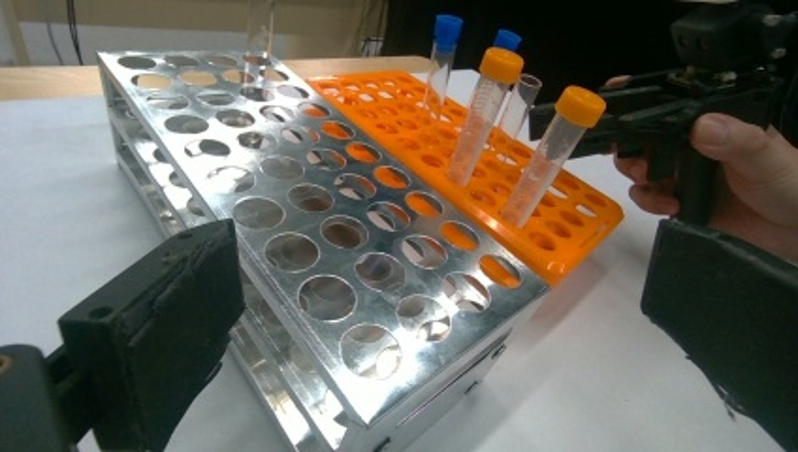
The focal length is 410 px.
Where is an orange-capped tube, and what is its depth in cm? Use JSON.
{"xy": [580, 106], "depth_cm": 19.1}
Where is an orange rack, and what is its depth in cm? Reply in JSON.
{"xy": [377, 98], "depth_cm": 33.6}
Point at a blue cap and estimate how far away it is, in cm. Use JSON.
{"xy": [509, 40], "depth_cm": 27.7}
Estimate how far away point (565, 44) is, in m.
1.114
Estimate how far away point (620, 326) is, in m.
0.274
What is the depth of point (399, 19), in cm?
138.0
